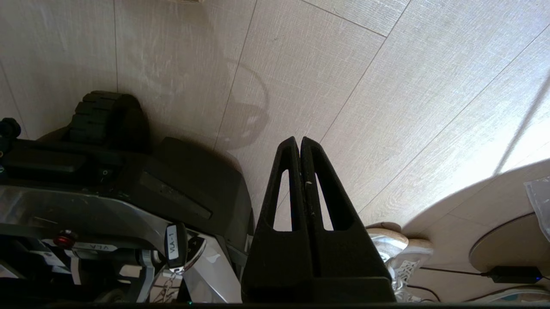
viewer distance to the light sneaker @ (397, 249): 0.723 m
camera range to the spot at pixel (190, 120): 0.551 m
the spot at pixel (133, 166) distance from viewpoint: 0.372 m
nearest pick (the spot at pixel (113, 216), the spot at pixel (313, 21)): The spot at pixel (113, 216)
